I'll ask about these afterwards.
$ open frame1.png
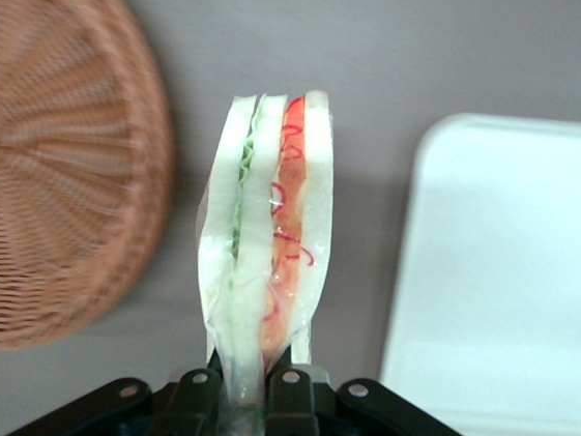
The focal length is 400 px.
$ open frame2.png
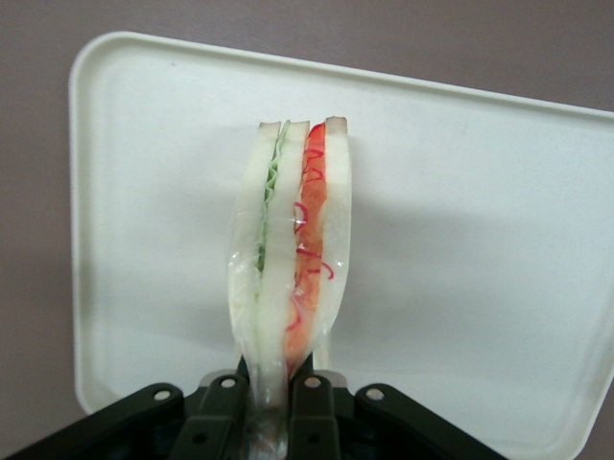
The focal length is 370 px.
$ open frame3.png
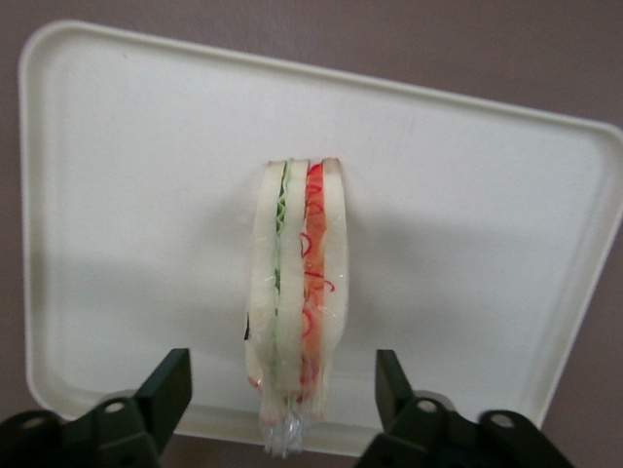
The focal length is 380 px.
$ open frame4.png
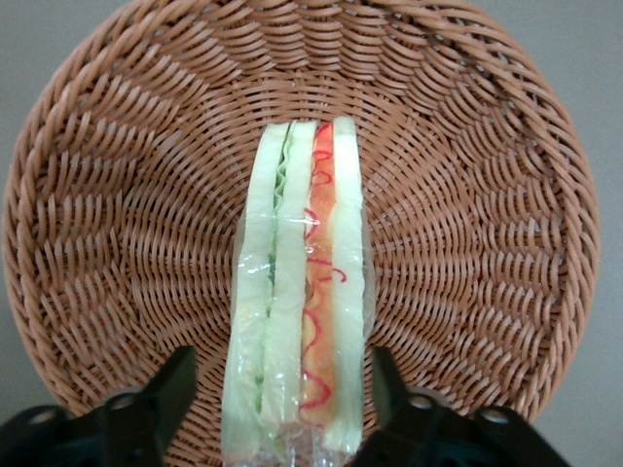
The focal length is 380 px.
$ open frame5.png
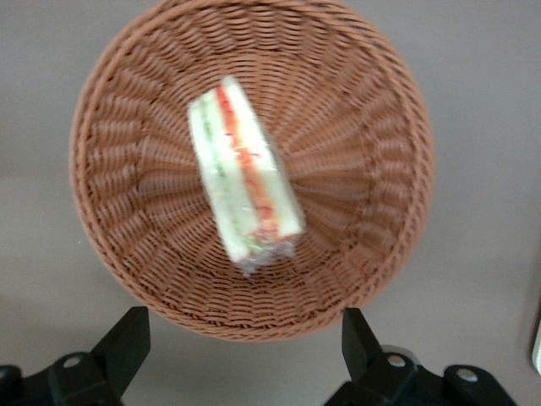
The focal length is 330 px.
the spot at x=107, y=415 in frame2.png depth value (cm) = 10.1
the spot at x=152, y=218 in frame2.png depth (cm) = 24.3
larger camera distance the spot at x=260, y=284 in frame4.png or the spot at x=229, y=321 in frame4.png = spot at x=229, y=321 in frame4.png
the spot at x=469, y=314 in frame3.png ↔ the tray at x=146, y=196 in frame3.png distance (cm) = 23.9
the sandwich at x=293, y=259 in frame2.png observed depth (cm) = 14.1
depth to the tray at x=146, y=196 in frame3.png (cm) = 24.7
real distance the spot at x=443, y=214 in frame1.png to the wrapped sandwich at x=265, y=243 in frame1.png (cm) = 20.3
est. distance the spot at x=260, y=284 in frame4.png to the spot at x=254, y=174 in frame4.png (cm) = 5.5
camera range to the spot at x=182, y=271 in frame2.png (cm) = 25.3
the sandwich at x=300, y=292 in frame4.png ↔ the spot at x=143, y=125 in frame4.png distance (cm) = 13.4
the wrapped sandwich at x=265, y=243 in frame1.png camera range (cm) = 14.5
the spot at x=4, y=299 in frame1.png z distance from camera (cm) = 29.9
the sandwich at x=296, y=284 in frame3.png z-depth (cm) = 18.4
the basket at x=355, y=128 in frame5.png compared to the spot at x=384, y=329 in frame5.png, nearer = basket at x=355, y=128 in frame5.png
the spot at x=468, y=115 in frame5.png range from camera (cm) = 30.5
